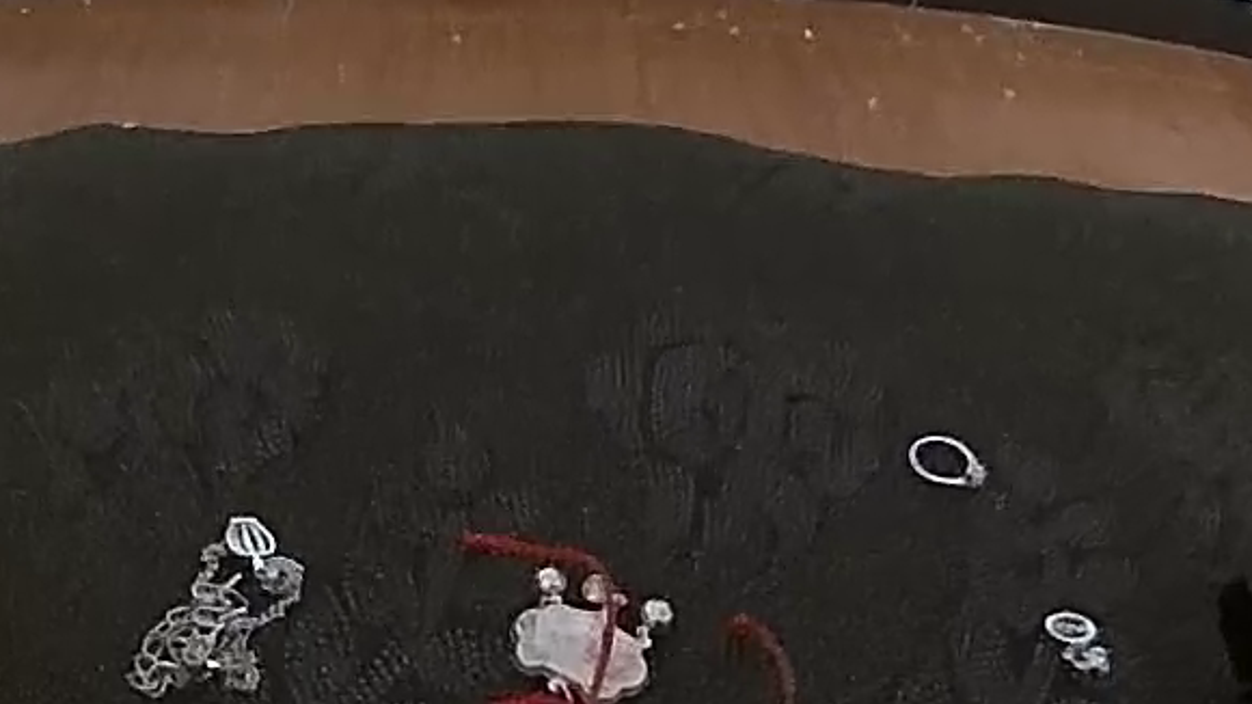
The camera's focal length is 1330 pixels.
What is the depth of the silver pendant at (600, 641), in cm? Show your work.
Actual size: about 3.1 cm
Endpoints: (527, 610), (648, 661)
Apparent size = sqrt((648 - 527)^2 + (661 - 610)^2) = 131 px
Distance = focal length * actual size / apparent size = 1330 * 3.1 / 131 = 31.5 cm
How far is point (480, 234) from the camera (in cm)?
42.0
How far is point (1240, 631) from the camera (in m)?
0.304
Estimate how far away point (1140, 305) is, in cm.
41.2
